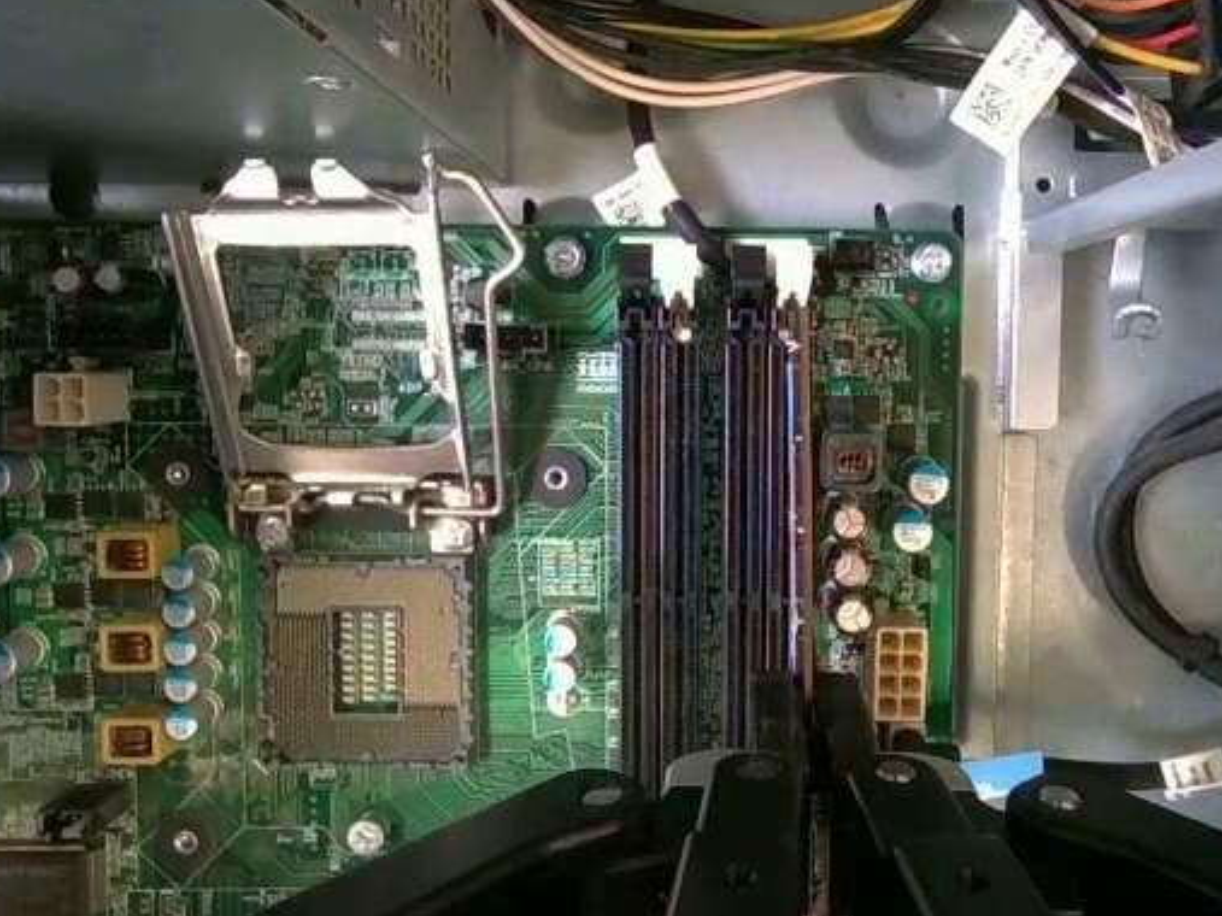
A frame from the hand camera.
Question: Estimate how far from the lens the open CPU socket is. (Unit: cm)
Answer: 18.8 centimeters.

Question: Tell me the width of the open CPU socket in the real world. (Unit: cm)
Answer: 4.0 centimeters.

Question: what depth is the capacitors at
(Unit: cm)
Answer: 18.0 centimeters.

